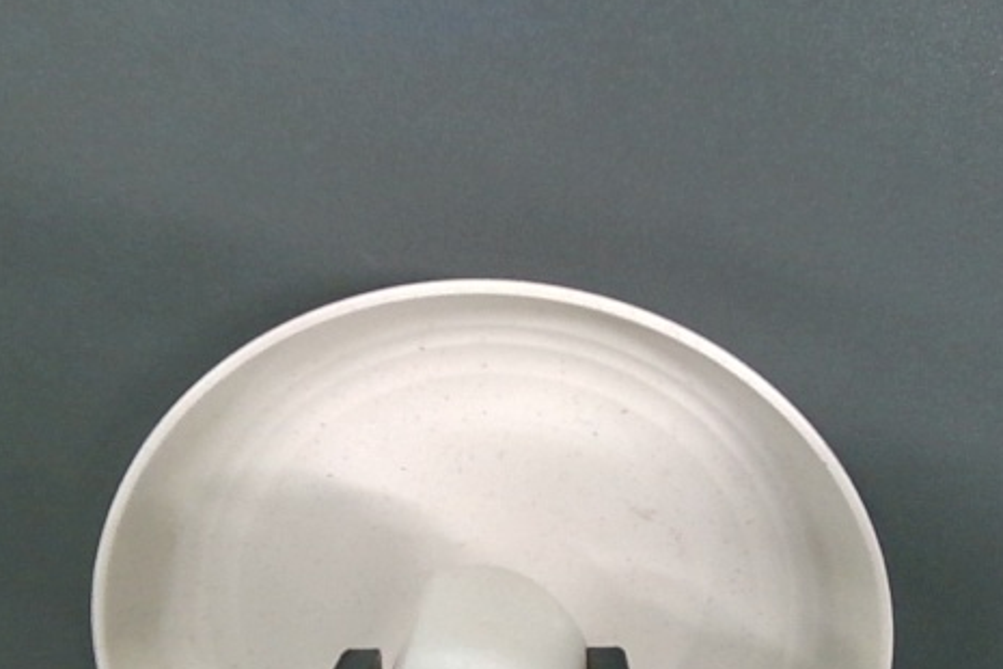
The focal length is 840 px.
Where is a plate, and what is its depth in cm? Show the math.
Pixel: (557, 437)
Opposite edges: (100, 543), (867, 523)
Size in pixels = sqrt((867 - 100)^2 + (543 - 523)^2) = 767 px
True size: about 18.8 cm
Distance = focal length * true size / size in pixels = 840 * 18.8 / 767 = 20.6 cm
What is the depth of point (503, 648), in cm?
14.8
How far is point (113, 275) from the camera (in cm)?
21.0
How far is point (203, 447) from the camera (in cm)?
20.6
